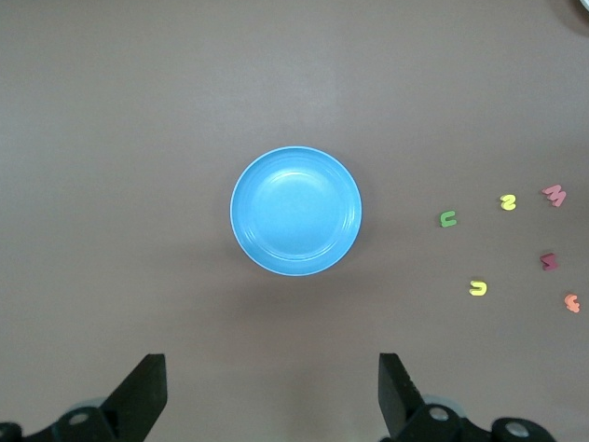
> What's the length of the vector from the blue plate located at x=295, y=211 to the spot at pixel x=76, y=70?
38 centimetres
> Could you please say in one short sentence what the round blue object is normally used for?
It is normally used for serving or holding food.
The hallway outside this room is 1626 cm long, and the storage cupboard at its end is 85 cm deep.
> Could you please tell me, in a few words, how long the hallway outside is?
1626 cm long
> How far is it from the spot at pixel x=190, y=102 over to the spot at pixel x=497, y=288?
57 centimetres
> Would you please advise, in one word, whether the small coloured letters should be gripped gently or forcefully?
Gently
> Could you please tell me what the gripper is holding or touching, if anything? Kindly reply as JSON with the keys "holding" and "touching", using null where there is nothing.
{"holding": null, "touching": null}
